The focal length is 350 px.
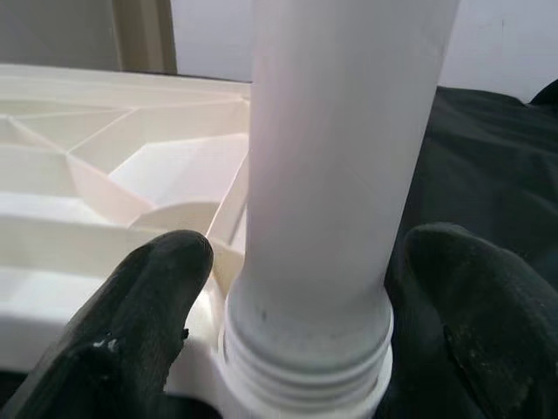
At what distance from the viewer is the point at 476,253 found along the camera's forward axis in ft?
0.24

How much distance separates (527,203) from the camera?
22.4cm

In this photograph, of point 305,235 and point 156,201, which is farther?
point 156,201

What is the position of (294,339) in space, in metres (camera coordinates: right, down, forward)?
(0.004, 0.032, 0.084)

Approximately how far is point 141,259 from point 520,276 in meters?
0.07

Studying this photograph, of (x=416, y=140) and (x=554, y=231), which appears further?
(x=554, y=231)

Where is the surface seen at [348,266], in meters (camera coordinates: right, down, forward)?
(0.015, 0.013, 0.076)

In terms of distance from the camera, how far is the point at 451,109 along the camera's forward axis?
0.42m

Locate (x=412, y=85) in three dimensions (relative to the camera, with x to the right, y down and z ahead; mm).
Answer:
(24, -21, 62)

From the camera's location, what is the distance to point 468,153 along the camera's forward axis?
296 mm

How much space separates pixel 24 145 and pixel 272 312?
26.4cm

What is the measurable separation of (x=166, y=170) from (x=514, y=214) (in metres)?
0.23

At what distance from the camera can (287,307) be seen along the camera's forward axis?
0.273 ft

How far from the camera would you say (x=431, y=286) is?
3.35 inches

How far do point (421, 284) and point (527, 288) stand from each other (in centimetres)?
2.6

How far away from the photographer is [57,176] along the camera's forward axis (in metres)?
0.23

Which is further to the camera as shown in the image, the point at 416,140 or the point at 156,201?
the point at 156,201

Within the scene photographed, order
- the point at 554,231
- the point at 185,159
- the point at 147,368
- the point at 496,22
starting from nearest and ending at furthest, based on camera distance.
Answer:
the point at 147,368 < the point at 554,231 < the point at 185,159 < the point at 496,22

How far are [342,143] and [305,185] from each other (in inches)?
0.41

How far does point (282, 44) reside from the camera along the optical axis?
61 millimetres

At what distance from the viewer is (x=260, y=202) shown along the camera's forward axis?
2.97 inches

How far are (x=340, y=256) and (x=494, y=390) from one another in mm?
36

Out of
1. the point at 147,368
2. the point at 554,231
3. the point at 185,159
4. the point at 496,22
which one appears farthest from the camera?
the point at 496,22
